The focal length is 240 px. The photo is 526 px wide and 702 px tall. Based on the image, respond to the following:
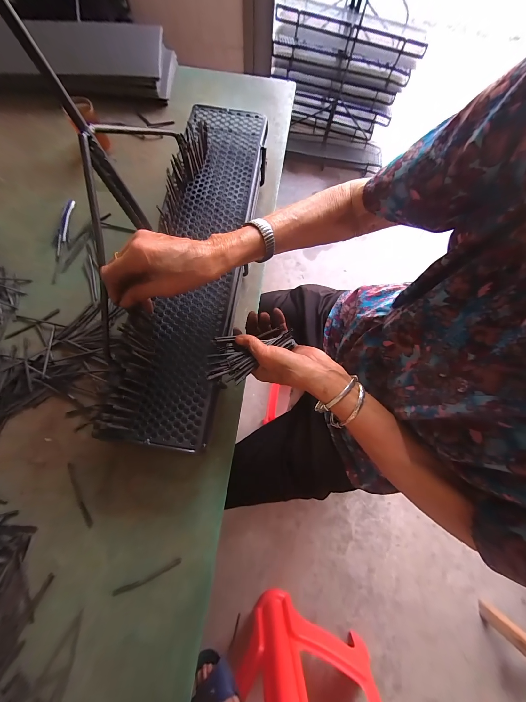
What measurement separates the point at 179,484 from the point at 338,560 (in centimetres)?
82.0

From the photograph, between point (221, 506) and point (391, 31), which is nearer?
point (221, 506)

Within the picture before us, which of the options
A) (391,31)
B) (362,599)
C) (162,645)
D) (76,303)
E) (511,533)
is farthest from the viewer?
(391,31)

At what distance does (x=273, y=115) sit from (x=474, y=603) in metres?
1.640

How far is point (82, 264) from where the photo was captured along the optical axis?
1.542 ft

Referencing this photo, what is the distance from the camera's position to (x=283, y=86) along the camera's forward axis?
0.620 m

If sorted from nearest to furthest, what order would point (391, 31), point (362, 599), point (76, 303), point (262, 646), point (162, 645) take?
point (162, 645) → point (76, 303) → point (262, 646) → point (362, 599) → point (391, 31)

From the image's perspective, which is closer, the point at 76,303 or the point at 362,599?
the point at 76,303

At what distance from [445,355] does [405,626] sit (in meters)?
1.150

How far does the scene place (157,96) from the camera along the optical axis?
22.23 inches

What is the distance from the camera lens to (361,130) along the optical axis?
1.374 m

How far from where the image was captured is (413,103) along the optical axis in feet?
4.025

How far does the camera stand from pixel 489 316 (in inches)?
7.68

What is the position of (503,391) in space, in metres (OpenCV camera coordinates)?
(0.184, 0.031, 0.187)

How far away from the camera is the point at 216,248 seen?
0.275 m

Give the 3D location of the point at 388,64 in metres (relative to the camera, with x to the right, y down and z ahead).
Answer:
(0.542, -1.241, 1.060)

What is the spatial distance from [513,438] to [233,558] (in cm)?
95.7

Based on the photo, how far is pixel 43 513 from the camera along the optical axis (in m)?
0.360

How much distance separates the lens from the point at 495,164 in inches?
7.44

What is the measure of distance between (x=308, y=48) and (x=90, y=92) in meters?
1.092

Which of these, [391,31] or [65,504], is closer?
[65,504]

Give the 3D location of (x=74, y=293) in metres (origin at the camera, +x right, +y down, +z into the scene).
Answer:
(-0.351, -0.107, 0.456)
